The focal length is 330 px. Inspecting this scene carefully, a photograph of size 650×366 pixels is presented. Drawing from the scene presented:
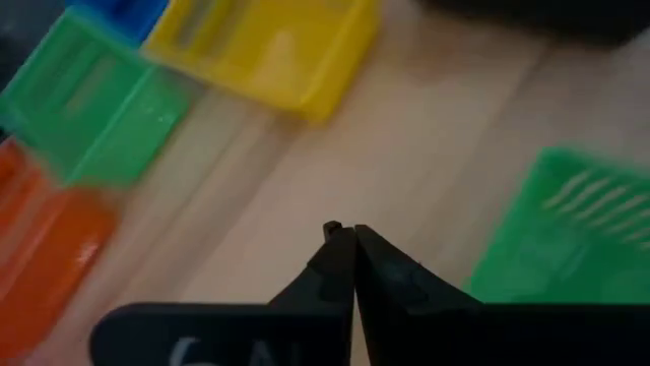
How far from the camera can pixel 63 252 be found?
25.5 centimetres

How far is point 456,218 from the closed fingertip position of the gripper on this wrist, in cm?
10.9

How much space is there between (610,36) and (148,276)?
352 mm

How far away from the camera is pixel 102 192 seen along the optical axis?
0.297 meters

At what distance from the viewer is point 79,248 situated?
26.6cm

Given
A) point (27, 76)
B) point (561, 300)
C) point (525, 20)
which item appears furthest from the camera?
point (27, 76)

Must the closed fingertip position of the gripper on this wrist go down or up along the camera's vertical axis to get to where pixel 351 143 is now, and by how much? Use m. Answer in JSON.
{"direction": "up", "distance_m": 0.048}

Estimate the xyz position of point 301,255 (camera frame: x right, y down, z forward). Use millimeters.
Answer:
(-18, 47, 222)

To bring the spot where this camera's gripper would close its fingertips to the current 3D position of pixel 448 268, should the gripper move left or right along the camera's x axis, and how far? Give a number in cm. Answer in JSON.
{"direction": "right", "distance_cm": 6.0}

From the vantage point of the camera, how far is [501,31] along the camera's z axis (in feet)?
0.704

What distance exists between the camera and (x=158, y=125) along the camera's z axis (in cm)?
27.6

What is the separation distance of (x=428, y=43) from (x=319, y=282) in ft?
0.703

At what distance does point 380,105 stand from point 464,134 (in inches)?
2.36

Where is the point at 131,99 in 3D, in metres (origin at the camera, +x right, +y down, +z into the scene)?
(-0.144, -0.064, 0.240)

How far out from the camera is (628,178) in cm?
17.0

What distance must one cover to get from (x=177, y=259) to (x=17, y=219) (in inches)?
8.04

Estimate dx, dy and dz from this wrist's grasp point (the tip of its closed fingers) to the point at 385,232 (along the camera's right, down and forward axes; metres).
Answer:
(0.026, 0.010, 0.098)

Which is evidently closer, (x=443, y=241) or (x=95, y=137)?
(x=443, y=241)

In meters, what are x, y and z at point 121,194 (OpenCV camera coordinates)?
(-0.184, 0.008, 0.291)

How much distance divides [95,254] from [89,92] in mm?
176

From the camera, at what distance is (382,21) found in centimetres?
24.6

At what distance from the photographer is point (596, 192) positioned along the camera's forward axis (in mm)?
174

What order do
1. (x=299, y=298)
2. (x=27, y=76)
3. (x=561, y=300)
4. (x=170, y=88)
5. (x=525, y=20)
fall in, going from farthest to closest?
(x=27, y=76), (x=170, y=88), (x=525, y=20), (x=561, y=300), (x=299, y=298)

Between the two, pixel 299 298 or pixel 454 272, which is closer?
pixel 299 298

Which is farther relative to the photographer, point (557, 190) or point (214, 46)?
point (214, 46)

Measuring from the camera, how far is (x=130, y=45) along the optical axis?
0.833 ft

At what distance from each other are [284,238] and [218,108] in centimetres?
12.9
